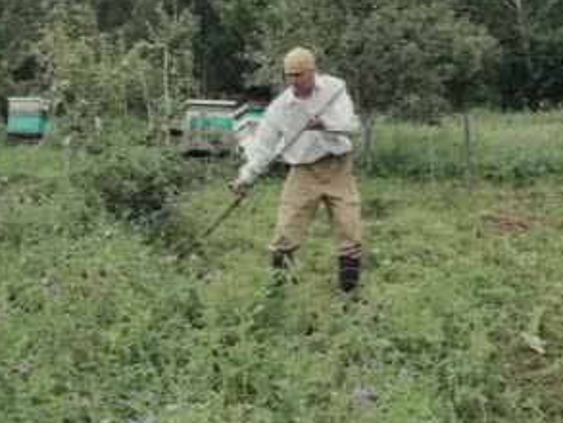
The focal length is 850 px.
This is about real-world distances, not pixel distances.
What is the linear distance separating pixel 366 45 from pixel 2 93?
4914mm

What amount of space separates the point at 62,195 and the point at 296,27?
17.4ft

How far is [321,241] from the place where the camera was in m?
7.93

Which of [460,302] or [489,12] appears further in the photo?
[489,12]

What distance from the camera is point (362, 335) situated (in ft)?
14.7

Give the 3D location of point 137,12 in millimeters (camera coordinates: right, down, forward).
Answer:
(-5134, -7089, 29715)

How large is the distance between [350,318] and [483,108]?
2247 cm

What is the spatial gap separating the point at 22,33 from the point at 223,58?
23332 millimetres

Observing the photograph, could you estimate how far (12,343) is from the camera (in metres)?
3.98

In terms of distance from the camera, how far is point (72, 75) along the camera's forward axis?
11.6 m

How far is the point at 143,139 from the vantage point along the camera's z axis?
8.69m

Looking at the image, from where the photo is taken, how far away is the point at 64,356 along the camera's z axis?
387cm

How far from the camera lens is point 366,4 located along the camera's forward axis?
12.4 m

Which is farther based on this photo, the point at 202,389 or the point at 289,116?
the point at 289,116

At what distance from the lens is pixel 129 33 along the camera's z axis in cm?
2987

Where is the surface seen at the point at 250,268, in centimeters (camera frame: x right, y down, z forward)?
(-21, 38, 582)

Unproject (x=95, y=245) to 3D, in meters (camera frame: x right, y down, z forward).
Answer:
(-1.35, 0.24, 6.08)

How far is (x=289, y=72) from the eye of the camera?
18.9 ft

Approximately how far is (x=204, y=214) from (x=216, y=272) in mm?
2871

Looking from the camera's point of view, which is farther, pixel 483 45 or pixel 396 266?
pixel 483 45

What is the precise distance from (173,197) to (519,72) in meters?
28.5

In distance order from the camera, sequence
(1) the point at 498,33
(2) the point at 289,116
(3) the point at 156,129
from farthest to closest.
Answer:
(1) the point at 498,33 > (3) the point at 156,129 > (2) the point at 289,116

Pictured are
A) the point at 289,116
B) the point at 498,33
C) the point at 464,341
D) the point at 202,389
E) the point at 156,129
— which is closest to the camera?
the point at 202,389
